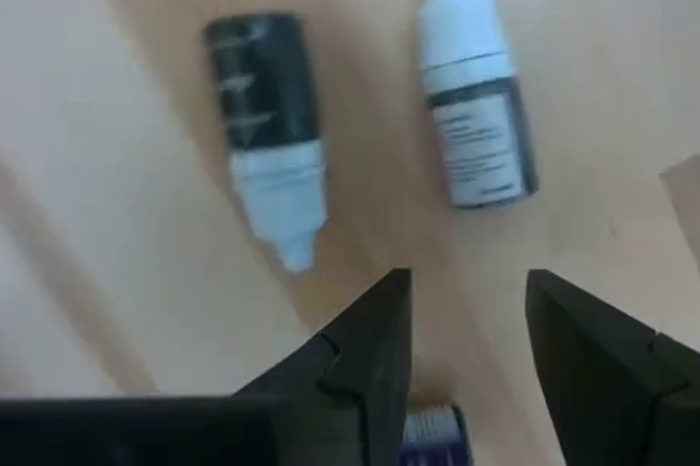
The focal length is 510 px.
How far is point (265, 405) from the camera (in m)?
0.035
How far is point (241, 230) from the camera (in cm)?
11.2
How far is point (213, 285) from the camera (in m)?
0.114
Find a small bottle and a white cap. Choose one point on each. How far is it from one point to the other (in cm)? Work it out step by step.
Small bottle: pixel (471, 81), depth ≈ 9.4 cm
White cap: pixel (460, 18), depth ≈ 9.4 cm
Difference in the image plane ≈ 1.2 cm
Depth difference = 9.4 - 9.4 = 0.0 cm
Distance = √(difference in the image plane² + depth difference²) = √(1.2² + 0.0²) = 1.2 cm
